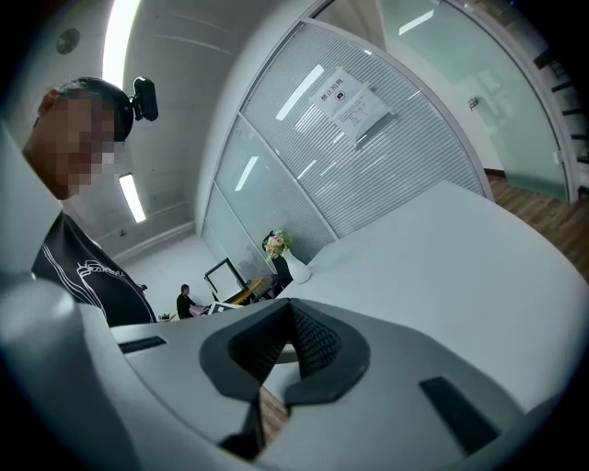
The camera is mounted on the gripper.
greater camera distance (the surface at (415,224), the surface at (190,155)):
the surface at (190,155)
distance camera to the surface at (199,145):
1887 millimetres
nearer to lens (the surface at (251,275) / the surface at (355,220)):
the surface at (355,220)
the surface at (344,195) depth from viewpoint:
988 millimetres
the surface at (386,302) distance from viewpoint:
268 millimetres
